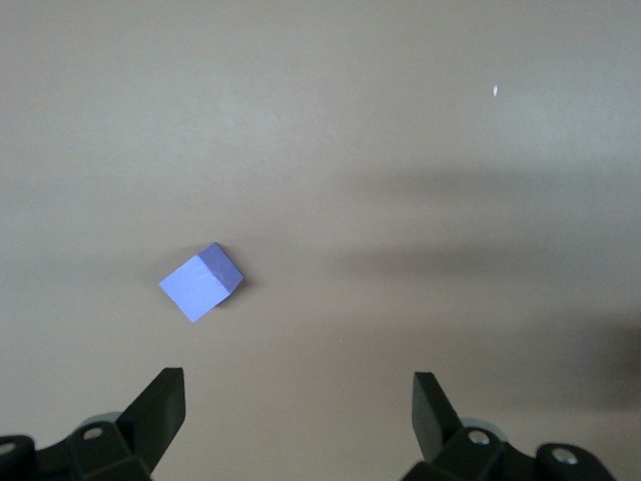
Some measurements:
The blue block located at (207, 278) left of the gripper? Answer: Yes
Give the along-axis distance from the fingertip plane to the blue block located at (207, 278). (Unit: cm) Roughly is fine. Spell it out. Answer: Twenty-seven centimetres
